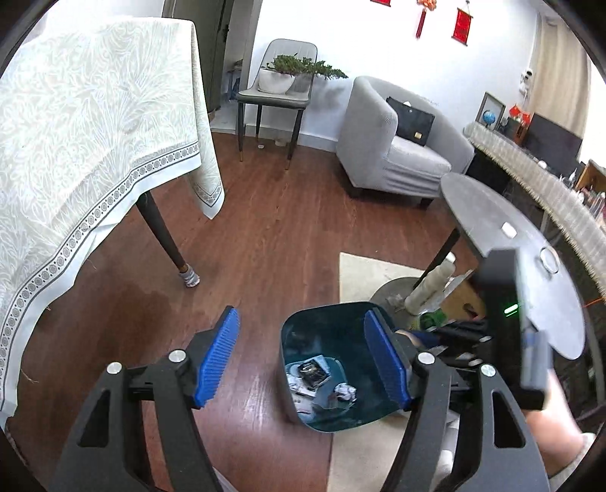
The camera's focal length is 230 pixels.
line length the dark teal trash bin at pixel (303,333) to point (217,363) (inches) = 16.6
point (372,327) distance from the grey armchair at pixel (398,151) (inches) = 43.7
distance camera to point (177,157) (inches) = 12.9
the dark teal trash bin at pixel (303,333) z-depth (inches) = 19.2
